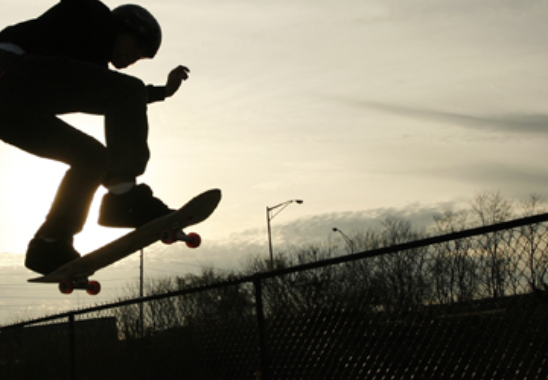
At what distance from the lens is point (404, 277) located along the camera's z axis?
27.5 ft

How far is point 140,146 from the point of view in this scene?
3.50 m

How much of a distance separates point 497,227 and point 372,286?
4.24 m

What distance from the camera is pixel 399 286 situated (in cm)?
825

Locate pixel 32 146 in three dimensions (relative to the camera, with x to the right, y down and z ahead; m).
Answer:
(-1.18, -0.21, 3.62)

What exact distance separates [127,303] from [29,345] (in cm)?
429

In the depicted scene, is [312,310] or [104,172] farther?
[312,310]

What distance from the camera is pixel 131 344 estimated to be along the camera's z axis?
10292mm

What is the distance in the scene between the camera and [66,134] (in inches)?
143

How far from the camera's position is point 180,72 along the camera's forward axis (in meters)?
4.25

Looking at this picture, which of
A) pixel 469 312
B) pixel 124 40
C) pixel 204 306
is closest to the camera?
pixel 124 40

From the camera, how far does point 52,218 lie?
3.88 m

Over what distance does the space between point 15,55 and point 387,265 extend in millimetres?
6063

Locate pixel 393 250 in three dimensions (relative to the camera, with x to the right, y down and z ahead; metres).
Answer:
(0.80, 0.41, 4.99)

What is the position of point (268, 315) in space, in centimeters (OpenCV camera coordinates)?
(-7, 157, 929)

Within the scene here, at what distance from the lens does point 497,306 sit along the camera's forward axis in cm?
754

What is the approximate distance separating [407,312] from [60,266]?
534cm

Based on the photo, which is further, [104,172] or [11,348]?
[11,348]

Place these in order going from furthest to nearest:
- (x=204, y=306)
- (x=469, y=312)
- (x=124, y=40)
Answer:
(x=204, y=306)
(x=469, y=312)
(x=124, y=40)

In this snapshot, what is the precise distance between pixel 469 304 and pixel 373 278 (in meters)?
1.27

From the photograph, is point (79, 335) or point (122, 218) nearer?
point (122, 218)

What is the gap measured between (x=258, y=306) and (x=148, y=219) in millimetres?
2334

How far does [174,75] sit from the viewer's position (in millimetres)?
4216
